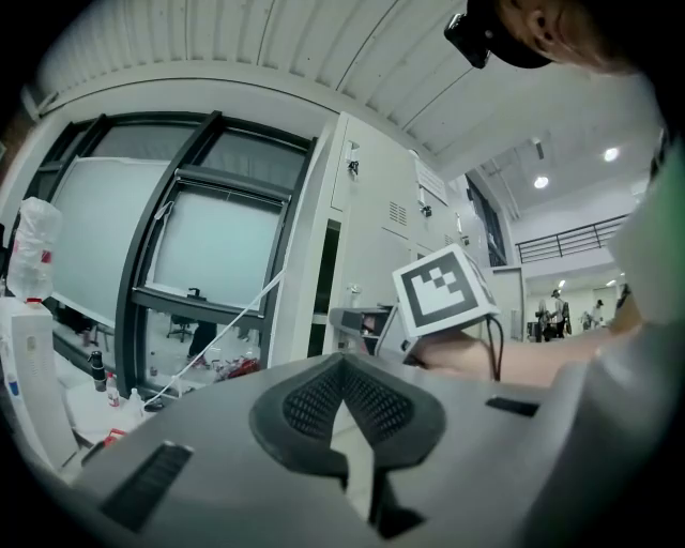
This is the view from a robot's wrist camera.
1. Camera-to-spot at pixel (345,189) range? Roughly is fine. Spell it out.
Thirty-eight centimetres.
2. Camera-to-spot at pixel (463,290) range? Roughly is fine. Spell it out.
Eleven centimetres.
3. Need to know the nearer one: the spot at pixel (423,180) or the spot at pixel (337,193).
The spot at pixel (337,193).
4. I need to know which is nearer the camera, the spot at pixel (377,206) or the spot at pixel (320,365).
The spot at pixel (320,365).
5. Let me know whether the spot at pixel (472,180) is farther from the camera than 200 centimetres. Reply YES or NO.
YES.
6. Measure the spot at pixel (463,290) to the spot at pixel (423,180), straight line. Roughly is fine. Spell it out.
Sixty-five centimetres.
